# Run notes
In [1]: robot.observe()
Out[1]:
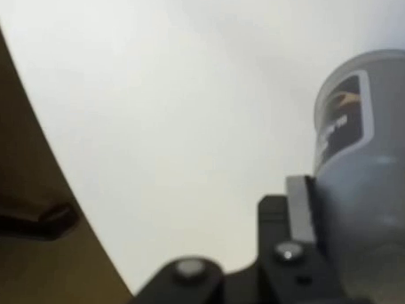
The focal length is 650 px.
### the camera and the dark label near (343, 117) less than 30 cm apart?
yes

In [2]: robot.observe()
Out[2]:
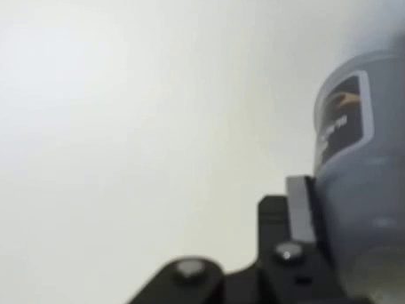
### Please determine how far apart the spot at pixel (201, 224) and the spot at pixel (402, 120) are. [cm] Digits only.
12.6

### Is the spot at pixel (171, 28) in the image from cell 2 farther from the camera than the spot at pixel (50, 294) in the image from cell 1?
no

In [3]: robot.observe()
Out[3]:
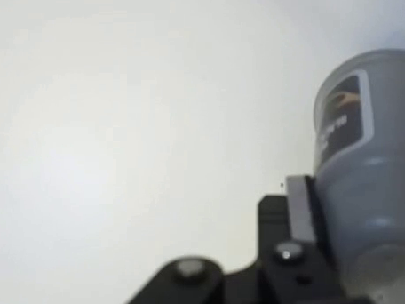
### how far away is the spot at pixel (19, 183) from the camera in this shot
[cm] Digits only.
30.2

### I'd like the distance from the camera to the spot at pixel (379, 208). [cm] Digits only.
14.4

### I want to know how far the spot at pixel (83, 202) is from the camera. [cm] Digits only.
29.4

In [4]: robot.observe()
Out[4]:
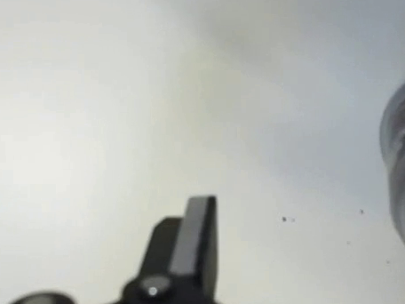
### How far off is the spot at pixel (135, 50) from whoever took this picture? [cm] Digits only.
21.7

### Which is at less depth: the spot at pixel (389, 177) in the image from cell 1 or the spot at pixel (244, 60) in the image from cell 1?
spot at pixel (389, 177) in the image from cell 1

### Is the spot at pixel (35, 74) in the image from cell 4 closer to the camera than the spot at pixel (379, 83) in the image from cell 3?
no

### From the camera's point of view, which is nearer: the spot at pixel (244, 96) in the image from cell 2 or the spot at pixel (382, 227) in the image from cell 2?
spot at pixel (382, 227) in the image from cell 2

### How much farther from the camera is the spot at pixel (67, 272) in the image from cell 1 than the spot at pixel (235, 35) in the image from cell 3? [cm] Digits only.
115.8

